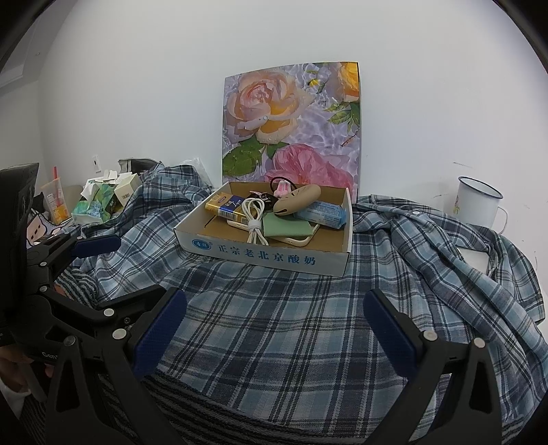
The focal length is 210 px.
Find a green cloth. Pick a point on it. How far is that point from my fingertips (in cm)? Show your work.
Where the fingertips would meet: at (275, 287), depth ≈ 12.9 cm
Green cloth: at (274, 226), depth ≈ 30.7 cm
Ahead = object depth − fingertip depth = 30.7 − 12.9 = 17.8 cm
Right of the fingertips ≈ 0.1 cm
Down from the fingertips ≈ -4.0 cm
Distance = √(ahead² + right² + down²) = √(17.8² + 0.1² + (-4.0)²) = 18.2 cm
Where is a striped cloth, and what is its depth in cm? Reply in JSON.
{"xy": [280, 348], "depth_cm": 17.2}
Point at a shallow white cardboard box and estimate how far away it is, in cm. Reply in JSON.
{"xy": [290, 258], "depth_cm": 24.7}
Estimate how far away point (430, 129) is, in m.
0.313
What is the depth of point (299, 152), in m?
0.385
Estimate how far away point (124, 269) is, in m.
0.283
